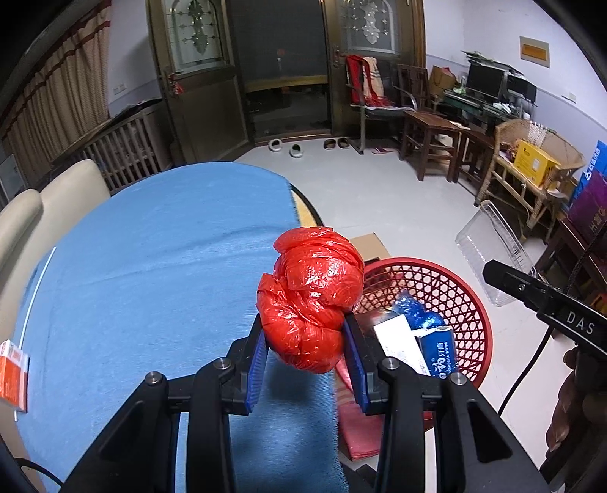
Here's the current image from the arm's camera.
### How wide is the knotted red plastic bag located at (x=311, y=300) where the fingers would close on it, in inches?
1.8

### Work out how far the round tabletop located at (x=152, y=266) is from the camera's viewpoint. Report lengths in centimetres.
32.0

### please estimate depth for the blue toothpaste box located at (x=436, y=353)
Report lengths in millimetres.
272

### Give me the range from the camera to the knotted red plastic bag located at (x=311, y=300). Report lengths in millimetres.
99

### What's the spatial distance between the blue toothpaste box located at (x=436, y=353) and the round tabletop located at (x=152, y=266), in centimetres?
45.1

